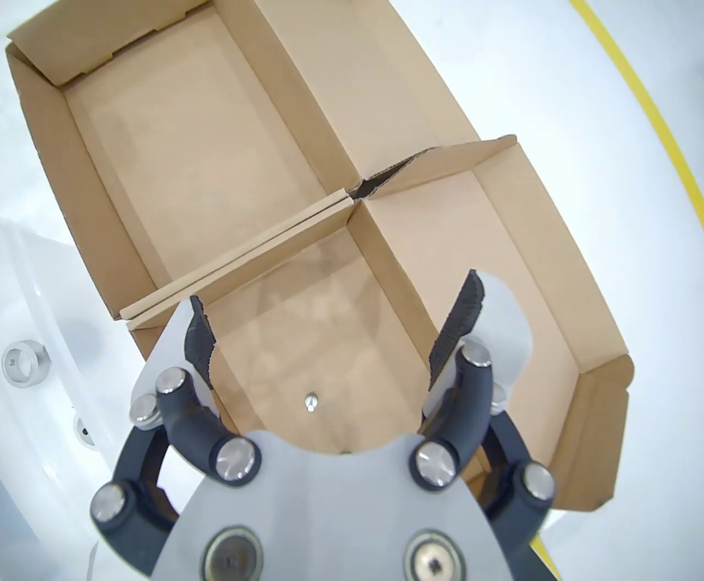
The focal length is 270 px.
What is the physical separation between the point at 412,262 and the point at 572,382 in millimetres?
282

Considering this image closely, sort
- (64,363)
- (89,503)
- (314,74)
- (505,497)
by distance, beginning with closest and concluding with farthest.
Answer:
(505,497), (64,363), (314,74), (89,503)

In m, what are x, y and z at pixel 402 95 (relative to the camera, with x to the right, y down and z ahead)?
(0.074, -0.210, 0.288)

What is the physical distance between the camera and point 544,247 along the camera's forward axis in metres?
0.317

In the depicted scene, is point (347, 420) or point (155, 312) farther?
point (347, 420)

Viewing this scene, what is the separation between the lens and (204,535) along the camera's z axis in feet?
0.155

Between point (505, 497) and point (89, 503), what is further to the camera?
point (89, 503)

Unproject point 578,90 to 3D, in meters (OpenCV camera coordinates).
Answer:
(0.487, -0.384, 0.474)

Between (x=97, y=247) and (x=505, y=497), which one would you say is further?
(x=97, y=247)

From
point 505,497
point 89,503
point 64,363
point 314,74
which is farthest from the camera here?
point 89,503

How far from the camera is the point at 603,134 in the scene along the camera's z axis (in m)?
0.474

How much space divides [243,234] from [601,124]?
71.4cm

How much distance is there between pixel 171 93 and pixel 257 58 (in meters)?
0.101

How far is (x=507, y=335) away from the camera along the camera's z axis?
82mm

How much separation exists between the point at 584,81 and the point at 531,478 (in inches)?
30.16

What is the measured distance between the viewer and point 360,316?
277 mm

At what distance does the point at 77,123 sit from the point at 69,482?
386 mm

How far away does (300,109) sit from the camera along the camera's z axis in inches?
9.71

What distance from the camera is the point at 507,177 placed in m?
0.319

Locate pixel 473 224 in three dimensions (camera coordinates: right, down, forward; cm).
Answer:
(15.1, -6.4, 28.9)

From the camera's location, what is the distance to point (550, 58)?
1.555 ft

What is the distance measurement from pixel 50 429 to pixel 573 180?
84.8 cm

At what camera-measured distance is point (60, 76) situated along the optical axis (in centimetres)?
26.2
